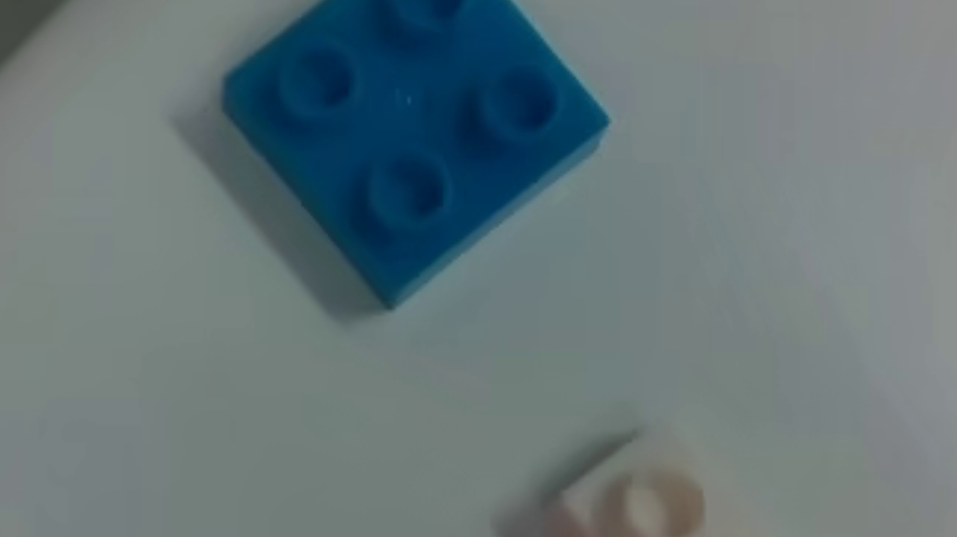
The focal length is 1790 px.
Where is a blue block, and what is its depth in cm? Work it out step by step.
Location: (417, 104)
Opposite edges: (299, 203), (524, 17)
Apparent size = √((524 - 299)² + (203 - 17)²) = 292 px
True size ≈ 3.2 cm
Distance from the camera = focal length × true size / apparent size = 1790 × 3.2 / 292 = 19.6 cm
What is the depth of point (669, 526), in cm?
19.4
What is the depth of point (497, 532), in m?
0.202
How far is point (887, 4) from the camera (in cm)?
21.2
